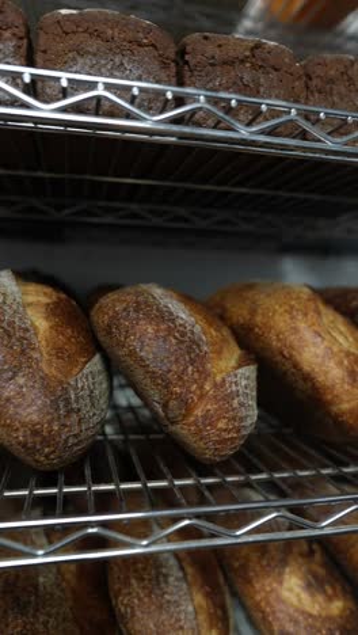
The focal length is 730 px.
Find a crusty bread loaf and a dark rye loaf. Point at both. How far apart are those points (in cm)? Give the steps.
Crusty bread loaf: pixel (181, 367), depth ≈ 68.2 cm
Dark rye loaf: pixel (105, 53), depth ≈ 68.2 cm
Offset in the image plane ≈ 30.1 cm
Depth offset = 68.2 - 68.2 = 0.0 cm
Straight-line distance = √(offset in the image plane² + depth offset²) = √(30.1² + 0.0²) = 30.1 cm
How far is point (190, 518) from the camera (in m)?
0.65
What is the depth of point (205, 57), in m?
0.71
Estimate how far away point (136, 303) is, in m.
0.70
